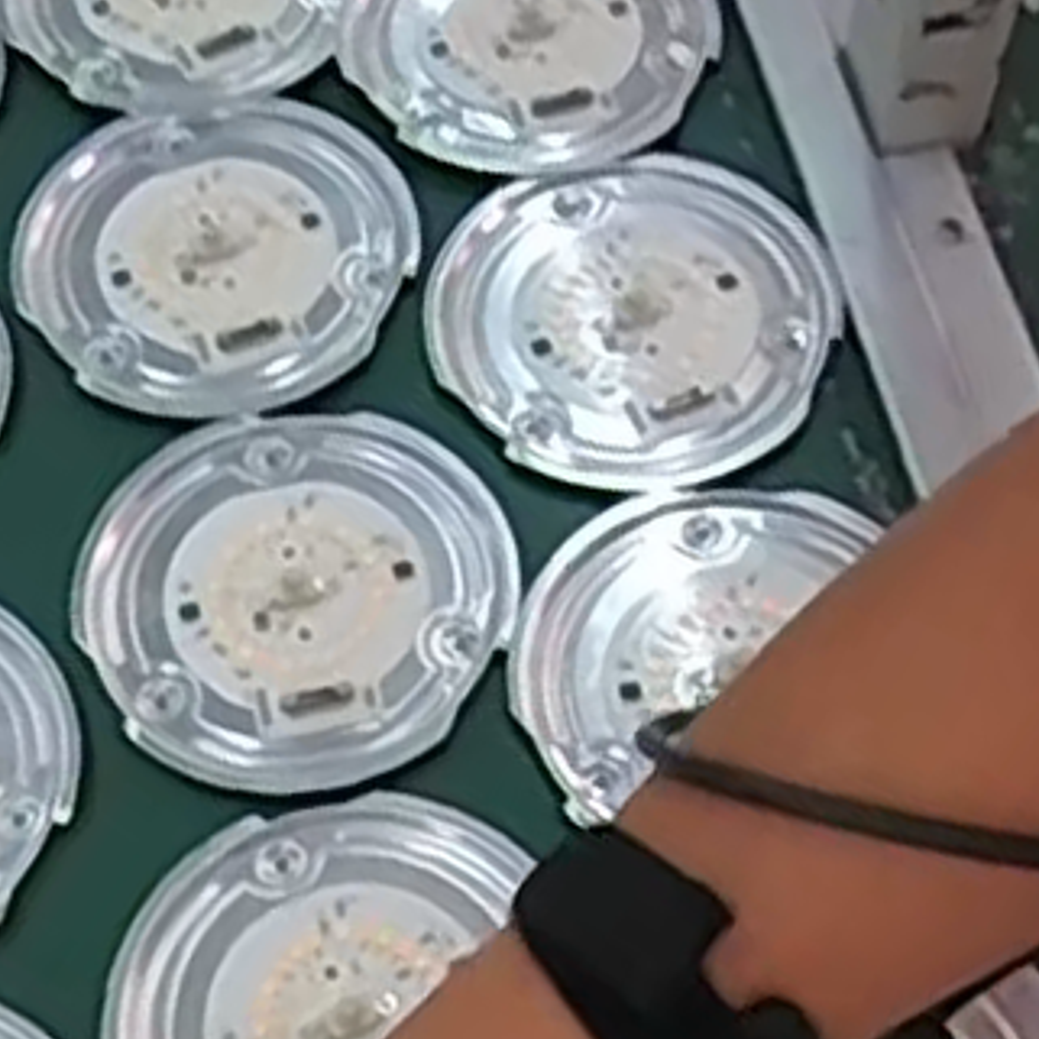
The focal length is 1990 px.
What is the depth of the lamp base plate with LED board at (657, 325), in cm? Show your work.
Edges: (421, 320), (844, 320)
Real size ≈ 11.1 cm
Size in the image = 844 − 421 = 423 px
Distance from the camera = focal length × real size / size in the image = 1990 × 11.1 / 423 = 52.2 cm
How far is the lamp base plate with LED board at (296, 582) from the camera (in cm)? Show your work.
Edges: (71, 605), (517, 605)
Real size ≈ 11.0 cm
Size in the image = 517 − 71 = 446 px
Distance from the camera = focal length × real size / size in the image = 1990 × 11.0 / 446 = 49.1 cm
